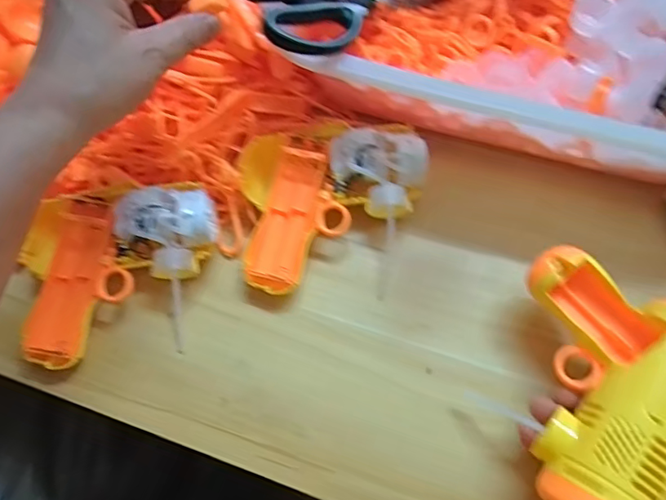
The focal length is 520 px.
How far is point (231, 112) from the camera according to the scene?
0.402 m

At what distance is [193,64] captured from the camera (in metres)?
0.405

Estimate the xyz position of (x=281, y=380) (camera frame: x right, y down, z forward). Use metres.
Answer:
(-0.035, 0.089, 0.353)

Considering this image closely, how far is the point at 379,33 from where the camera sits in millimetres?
400

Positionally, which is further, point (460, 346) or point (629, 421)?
point (460, 346)

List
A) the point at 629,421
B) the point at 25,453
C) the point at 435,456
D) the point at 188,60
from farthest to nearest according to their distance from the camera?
the point at 25,453 > the point at 188,60 > the point at 435,456 > the point at 629,421

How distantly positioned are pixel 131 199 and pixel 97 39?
0.123 m

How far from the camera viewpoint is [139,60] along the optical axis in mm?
285

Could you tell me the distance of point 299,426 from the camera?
34.5 centimetres

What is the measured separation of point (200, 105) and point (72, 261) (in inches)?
6.01

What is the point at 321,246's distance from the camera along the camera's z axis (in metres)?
0.391

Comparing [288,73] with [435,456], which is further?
[288,73]

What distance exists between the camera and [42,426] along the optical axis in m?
0.555

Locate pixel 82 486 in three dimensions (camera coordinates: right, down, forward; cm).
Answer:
(-29.2, 27.6, 60.2)

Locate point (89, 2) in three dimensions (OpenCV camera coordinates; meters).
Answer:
(-0.125, -0.127, 0.265)

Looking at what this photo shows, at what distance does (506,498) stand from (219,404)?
0.195 meters

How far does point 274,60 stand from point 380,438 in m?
0.284

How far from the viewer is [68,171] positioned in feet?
1.286

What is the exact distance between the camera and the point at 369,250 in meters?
0.396

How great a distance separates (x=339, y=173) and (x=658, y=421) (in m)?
0.246

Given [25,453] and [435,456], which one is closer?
[435,456]

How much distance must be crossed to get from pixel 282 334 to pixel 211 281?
0.069 metres

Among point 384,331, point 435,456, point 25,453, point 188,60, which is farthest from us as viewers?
point 25,453
